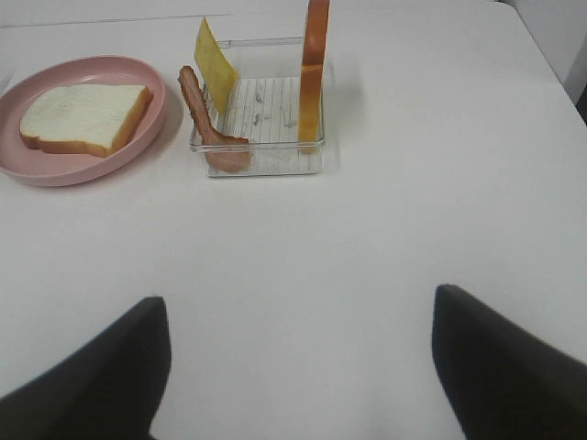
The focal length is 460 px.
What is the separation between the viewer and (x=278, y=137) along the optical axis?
0.515 m

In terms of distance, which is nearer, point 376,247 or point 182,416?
point 182,416

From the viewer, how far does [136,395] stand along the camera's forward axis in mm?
97

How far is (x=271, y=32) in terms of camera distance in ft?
2.144

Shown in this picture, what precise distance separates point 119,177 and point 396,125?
30.9 centimetres

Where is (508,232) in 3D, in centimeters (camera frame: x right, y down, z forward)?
(19.3, 2.6, 41.4)

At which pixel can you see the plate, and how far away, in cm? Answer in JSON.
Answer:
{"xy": [148, 137], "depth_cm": 49.9}

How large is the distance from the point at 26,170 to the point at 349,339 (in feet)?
1.264

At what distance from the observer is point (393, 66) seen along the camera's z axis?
1.921ft

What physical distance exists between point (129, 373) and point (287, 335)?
0.281 meters

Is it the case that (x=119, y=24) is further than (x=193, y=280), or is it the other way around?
(x=119, y=24)

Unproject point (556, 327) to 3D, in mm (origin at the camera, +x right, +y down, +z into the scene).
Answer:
(201, 95, 355)

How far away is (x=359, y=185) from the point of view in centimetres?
46.2

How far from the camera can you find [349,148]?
497 millimetres

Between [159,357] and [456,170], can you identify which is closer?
[159,357]

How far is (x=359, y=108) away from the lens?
1.767 feet

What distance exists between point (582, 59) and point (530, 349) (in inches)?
21.21

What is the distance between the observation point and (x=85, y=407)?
75mm
